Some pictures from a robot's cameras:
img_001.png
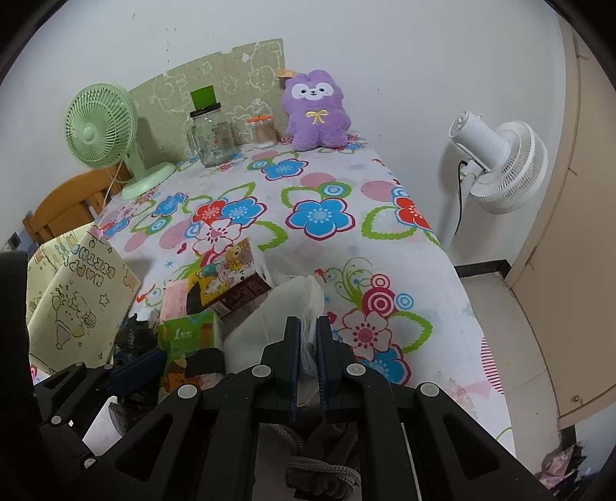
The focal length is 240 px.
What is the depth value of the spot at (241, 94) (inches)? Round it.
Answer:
19 inches
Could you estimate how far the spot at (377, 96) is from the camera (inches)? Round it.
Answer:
19 inches
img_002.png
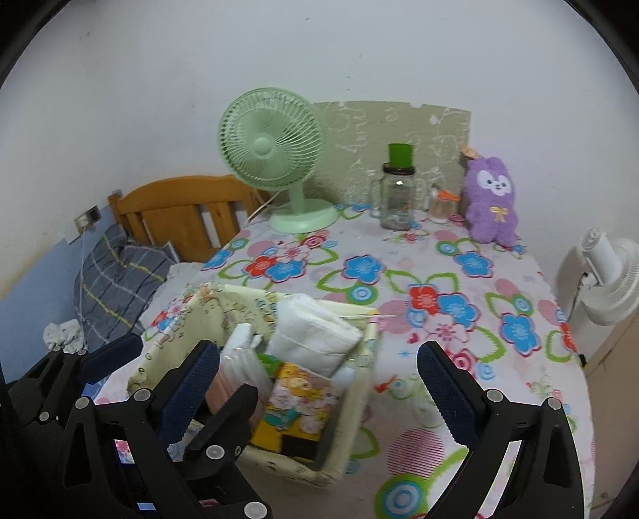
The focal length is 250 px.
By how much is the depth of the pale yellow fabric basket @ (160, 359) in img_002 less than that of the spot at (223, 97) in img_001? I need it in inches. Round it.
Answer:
11 inches
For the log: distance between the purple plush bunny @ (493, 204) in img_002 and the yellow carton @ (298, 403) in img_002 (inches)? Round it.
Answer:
21 inches
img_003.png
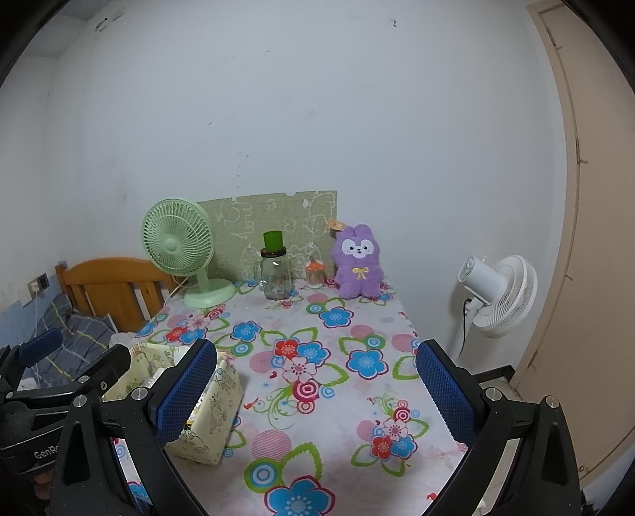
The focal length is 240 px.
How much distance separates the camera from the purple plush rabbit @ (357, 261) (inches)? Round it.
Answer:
26 inches
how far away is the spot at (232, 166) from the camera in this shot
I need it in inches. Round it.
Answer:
27 inches
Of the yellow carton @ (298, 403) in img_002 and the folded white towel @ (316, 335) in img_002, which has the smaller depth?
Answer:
the yellow carton
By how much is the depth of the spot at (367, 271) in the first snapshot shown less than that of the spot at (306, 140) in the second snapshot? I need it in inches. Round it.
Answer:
7 inches
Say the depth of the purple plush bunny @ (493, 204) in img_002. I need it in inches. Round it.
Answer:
16 inches
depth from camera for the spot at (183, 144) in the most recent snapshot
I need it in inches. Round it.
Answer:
25 inches
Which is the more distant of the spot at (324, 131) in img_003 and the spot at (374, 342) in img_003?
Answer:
the spot at (324, 131) in img_003
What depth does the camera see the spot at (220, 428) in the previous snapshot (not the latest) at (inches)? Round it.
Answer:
3 inches
